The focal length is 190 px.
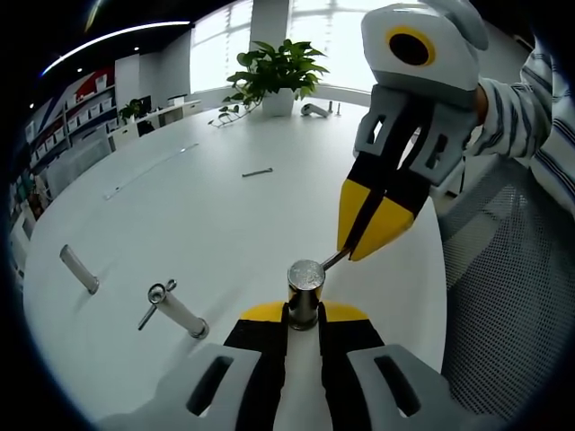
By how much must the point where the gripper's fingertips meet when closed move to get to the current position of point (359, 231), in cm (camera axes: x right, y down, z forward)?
(3.5, -5.1, 0.3)

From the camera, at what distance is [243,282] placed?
156 millimetres

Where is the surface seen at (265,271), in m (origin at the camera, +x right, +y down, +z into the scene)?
(-0.032, 0.047, 0.167)

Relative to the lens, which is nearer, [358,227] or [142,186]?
[358,227]

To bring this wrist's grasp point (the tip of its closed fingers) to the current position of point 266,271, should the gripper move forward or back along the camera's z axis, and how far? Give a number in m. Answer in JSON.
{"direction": "forward", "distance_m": 0.051}

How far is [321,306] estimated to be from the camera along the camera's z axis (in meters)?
0.101

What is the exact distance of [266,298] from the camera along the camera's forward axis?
146mm

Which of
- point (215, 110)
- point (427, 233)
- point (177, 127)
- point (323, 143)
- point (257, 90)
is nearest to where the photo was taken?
point (427, 233)

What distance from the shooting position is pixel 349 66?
1649 mm

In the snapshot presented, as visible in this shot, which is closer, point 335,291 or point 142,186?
point 335,291

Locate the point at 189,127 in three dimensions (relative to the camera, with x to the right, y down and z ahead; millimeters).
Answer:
(-460, -380, 623)

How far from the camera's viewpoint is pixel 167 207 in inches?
8.97

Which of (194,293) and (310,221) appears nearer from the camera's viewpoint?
(194,293)

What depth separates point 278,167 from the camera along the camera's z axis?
0.326 m

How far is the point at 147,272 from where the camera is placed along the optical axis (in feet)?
0.482

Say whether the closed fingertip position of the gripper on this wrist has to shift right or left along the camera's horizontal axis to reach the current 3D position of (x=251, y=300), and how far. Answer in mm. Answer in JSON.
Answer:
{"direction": "left", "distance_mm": 44}

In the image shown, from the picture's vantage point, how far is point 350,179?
120 mm

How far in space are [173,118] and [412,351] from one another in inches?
144.14

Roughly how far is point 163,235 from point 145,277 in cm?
6.2

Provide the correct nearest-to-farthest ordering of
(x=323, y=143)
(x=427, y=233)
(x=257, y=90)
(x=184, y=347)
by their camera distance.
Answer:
(x=184, y=347)
(x=427, y=233)
(x=323, y=143)
(x=257, y=90)

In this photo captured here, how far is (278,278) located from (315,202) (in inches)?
4.87

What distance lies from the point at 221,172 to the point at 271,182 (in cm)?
10.0

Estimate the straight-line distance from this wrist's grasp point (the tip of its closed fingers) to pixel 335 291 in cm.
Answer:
4.8

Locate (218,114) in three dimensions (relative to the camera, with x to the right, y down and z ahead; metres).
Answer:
(-0.423, -0.547, 0.814)

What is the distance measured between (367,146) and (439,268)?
167 mm

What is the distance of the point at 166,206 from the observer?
0.755 ft

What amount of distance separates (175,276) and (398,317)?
20.9 cm
